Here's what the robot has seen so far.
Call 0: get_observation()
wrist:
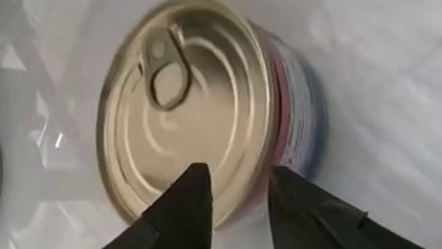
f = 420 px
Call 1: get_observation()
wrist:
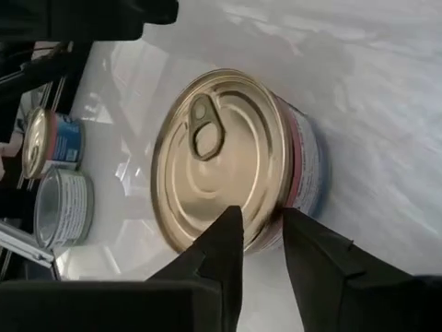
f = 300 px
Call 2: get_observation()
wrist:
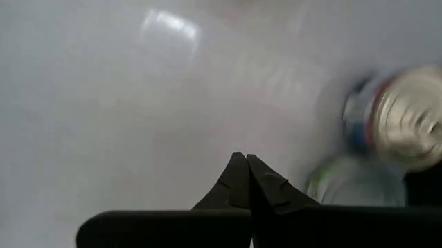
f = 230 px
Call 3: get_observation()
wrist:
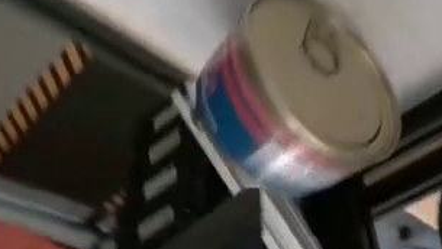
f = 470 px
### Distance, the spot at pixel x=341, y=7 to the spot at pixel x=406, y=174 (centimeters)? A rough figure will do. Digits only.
16

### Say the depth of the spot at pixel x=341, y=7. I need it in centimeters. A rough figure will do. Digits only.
22

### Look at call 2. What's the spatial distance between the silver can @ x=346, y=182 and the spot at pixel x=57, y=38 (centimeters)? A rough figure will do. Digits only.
27

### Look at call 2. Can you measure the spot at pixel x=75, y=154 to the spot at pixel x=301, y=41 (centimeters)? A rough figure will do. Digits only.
22

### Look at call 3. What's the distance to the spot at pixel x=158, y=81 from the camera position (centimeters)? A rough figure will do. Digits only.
26

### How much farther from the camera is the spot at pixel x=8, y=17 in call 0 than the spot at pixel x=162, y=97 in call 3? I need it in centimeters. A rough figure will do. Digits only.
10

